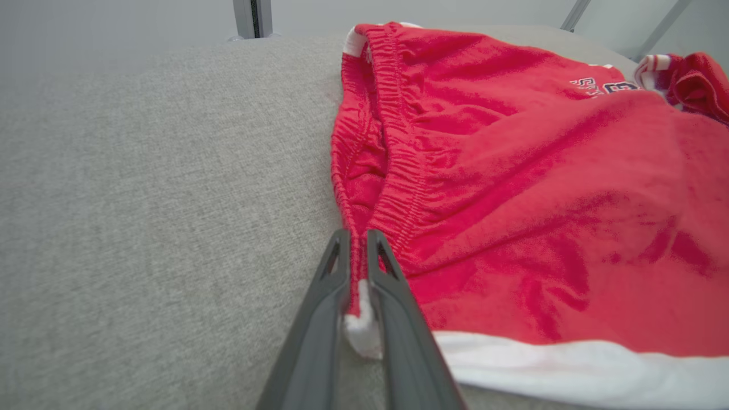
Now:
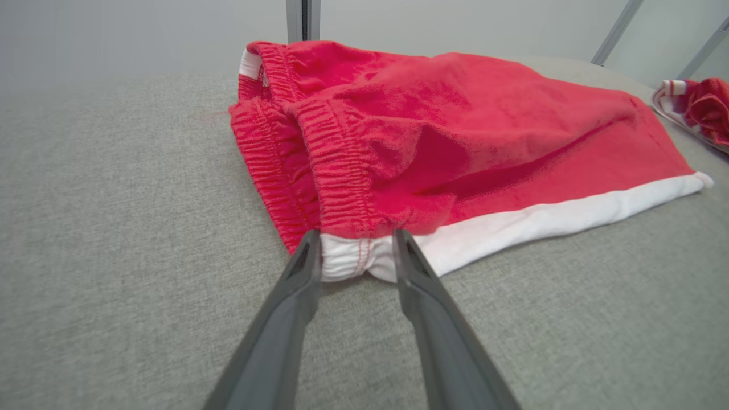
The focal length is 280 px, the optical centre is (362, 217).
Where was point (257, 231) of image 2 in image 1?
[170, 311]
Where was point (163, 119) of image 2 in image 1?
[51, 141]
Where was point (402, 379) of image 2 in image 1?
out of view
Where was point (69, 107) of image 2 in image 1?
out of view
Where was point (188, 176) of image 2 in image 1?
[77, 231]
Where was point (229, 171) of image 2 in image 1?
[134, 218]
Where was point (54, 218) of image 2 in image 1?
out of view
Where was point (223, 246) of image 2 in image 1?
[122, 343]
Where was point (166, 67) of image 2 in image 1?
[89, 48]
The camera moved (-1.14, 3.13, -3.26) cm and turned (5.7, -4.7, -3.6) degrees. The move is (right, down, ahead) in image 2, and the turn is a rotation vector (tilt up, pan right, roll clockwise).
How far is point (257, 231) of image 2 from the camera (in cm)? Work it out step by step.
Same point in image 1: (170, 311)
Lens distortion: small
Without the rotation = (170, 311) rotated by (-5.7, 4.7, 3.6) degrees = (190, 326)
Shift in y = 326 - 231 = 95 px
Pixels from centre = 326 - 217 = 109 px
Depth = (focal length * move down - pixels from centre * move ahead) / shift = (280 * 3.13 - 109 * (-3.26)) / 95 = (876.4 - (-355.34)) / 95 = 1231.74 / 95 = 13.0 cm
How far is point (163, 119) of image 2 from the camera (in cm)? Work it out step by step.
Same point in image 1: (51, 141)
Lens distortion: too large to triangulate
Depth: about 18.3 cm
